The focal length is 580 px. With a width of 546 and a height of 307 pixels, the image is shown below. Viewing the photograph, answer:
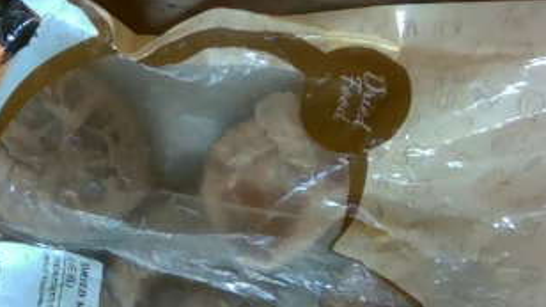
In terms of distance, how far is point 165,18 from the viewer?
0.483ft

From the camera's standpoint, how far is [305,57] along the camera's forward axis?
0.416 ft

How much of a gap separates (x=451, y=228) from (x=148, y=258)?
0.07 meters

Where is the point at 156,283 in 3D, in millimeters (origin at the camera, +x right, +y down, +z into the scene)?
(-30, 33, 144)

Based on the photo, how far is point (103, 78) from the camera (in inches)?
5.06

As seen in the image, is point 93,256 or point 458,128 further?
point 93,256

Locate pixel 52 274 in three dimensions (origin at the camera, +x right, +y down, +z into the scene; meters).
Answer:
(-0.058, 0.032, 0.144)

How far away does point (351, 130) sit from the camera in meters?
0.12

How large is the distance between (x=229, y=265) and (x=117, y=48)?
0.06 meters

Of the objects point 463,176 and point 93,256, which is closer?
point 463,176

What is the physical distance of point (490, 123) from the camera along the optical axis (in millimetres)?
118

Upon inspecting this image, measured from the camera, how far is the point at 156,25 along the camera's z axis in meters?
0.15

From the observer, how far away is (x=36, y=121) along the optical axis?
4.99 inches

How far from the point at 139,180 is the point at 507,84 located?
0.08m

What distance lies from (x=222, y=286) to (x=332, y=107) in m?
0.05

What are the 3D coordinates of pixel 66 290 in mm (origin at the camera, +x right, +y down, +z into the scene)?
(-54, 36, 144)

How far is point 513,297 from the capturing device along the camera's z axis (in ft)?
0.41

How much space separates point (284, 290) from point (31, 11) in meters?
0.09

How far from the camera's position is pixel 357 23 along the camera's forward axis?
0.13 metres

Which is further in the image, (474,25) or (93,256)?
(93,256)
